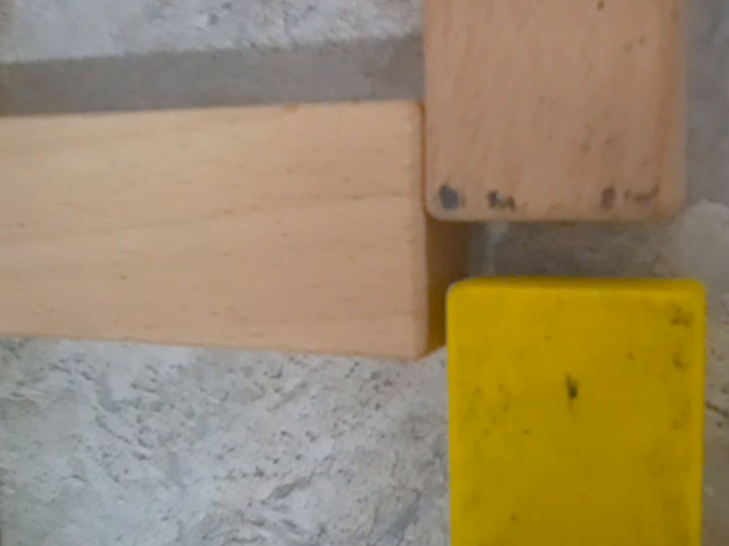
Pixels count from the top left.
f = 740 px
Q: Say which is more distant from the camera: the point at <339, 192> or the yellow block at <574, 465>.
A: point at <339, 192>
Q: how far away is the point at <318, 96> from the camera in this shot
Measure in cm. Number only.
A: 11.3
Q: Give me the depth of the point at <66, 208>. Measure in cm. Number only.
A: 11.8
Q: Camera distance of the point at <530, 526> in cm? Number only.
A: 7.9
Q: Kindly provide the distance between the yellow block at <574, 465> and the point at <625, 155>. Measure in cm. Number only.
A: 3.2
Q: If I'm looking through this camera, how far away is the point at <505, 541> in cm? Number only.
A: 8.0
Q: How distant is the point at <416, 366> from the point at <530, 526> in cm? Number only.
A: 3.5
